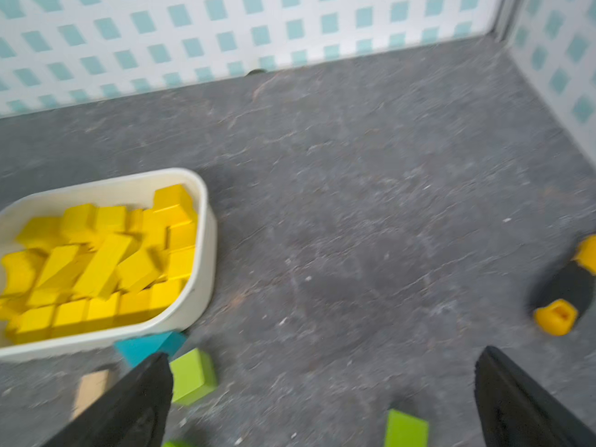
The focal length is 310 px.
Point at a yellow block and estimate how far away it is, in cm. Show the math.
Location: (172, 202)
Edge pixels: (168, 186), (177, 223)
Span in the image = sqrt((177 - 168)^2 + (223 - 186)^2) = 38 px
Real span ≈ 4.0 cm
Distance = focal length * real span / span in the image = 310 * 4.0 / 38 = 32.6 cm
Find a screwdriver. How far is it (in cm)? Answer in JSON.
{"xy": [561, 303], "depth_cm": 26.9}
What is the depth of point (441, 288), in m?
0.309
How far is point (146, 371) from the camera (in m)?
0.082
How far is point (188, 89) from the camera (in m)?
0.545
